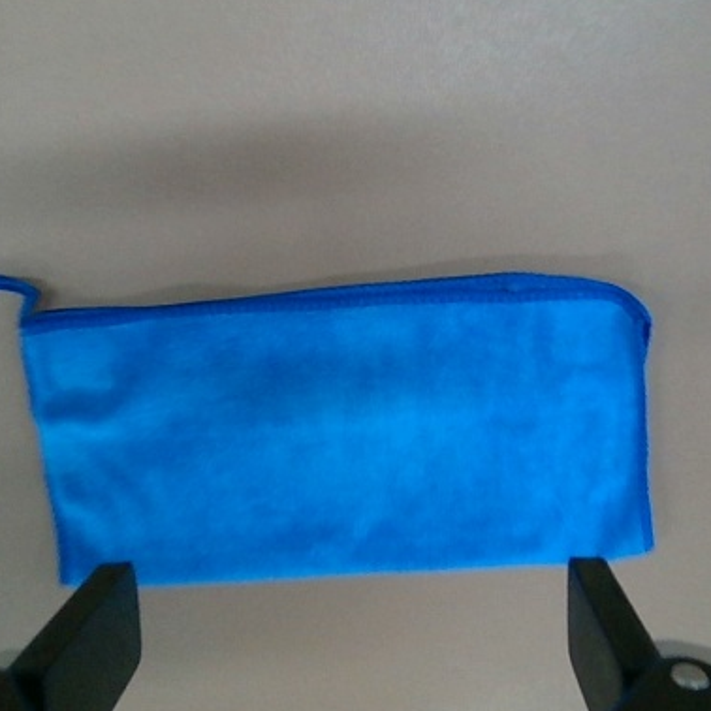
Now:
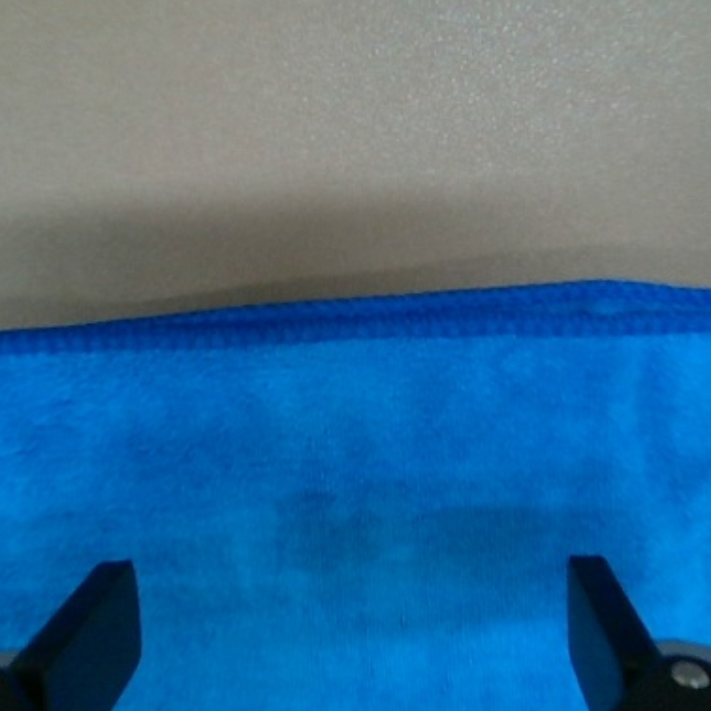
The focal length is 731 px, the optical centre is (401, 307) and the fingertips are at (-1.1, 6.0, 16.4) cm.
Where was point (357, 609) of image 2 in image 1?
[387, 444]
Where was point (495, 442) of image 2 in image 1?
[459, 357]
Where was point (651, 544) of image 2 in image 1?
[541, 409]
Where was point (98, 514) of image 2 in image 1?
[251, 396]
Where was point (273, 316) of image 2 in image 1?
[343, 293]
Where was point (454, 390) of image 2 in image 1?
[437, 330]
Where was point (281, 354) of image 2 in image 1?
[347, 312]
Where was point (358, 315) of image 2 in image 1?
[387, 292]
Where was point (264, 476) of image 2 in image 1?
[338, 376]
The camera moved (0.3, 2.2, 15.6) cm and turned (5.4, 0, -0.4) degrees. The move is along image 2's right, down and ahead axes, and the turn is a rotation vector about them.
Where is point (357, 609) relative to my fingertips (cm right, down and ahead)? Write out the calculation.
Match in image 1: (387, 444)
Lens distortion: small
With the camera's turn undone = (387, 444) rotated by (-5.4, 0, 0.4) degrees = (385, 517)
Shift in y = 517 − 609 = -92 px
Pixels from centre = 517 − 307 = 210 px
Depth = (focal length × move down − pixels from centre × move ahead) / shift = (731 × 2.2 − 210 × 15.6) / (-92) = (1608.2 − 3276) / (-92) = -1667.8 / (-92) = 18.1 cm
Right of the camera = (x − centre x) × depth / focal length = (357 − 401) × 18.1 / 731 = -1.1 cm
Down from the camera = (y − centre y) × depth / focal length = (609 − 307) × 18.1 / 731 = 7.5 cm
From the fingertips = (right, down, depth) − fingertips = (-1.1, 7.5, 18.1) − (-1.1, 6.0, 16.4) = (0.0, 1.5, 1.7) cm
If I closed now, would that point be between the fingertips? no
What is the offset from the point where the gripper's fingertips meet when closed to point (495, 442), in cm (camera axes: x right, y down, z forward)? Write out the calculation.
Match in image 1: (459, 357)
Lens distortion: small, but the parallax is too slight for a reliable depth
Depth by eye ≈ 17.2 cm
Right of the camera = (x − centre x) × depth / focal length = (495 − 401) × 17.2 / 731 = 2.2 cm
Down from the camera = (y − centre y) × depth / focal length = (442 − 307) × 17.2 / 731 = 3.2 cm
From the fingertips = (right, down, depth) − fingertips = (2.2, 3.2, 17.2) − (-1.1, 6.0, 16.4) = (3.3, -2.8, 0.8) cm
If I closed now, would that point be between the fingertips? no
